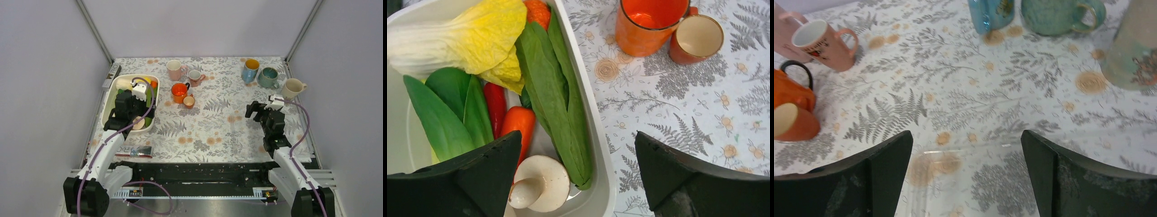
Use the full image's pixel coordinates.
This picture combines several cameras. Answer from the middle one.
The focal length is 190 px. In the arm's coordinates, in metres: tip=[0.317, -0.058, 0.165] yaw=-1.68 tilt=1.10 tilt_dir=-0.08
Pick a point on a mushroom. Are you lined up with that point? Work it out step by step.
Mushroom: at (538, 182)
Where the gripper would land if lowered straight down: (583, 143)
Error right in the picture ≈ -0.057 m
Error up in the picture ≈ -0.049 m
Picture right, in the arm's axes = (cos(yaw), sin(yaw)) = (cos(-1.68), sin(-1.68)) = (-0.109, -0.994)
Picture up, in the arm's axes = (-sin(yaw), cos(yaw)) = (0.994, -0.109)
Move = error right × picture right + error up × picture up = -0.057 × (-0.109, -0.994) + (-0.049) × (0.994, -0.109) = (-0.042, 0.062) m
Target = tip + move = (0.317, -0.058) + (-0.042, 0.062) = (0.275, 0.004) m
Distance to move = √((-0.042)² + 0.062²) = 0.075 m
Lined up (within 0.02 m)? 0.075 ≥ 0.02, so no
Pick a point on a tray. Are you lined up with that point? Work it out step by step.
Tray: at (599, 149)
Where the gripper would land if lowered straight down: (583, 143)
Error right in the picture ≈ 0.020 m
Error up in the picture ≈ -0.008 m
Picture right, in the arm's axes = (cos(yaw), sin(yaw)) = (cos(-1.68), sin(-1.68)) = (-0.109, -0.994)
Picture up, in the arm's axes = (-sin(yaw), cos(yaw)) = (0.994, -0.109)
Move = error right × picture right + error up × picture up = 0.020 × (-0.109, -0.994) + (-0.008) × (0.994, -0.109) = (-0.010, -0.019) m
Target = tip + move = (0.317, -0.058) + (-0.010, -0.019) = (0.307, -0.077) m
Distance to move = √((-0.010)² + (-0.019)²) = 0.021 m
Lined up (within 0.02 m)? 0.021 ≥ 0.02, so no
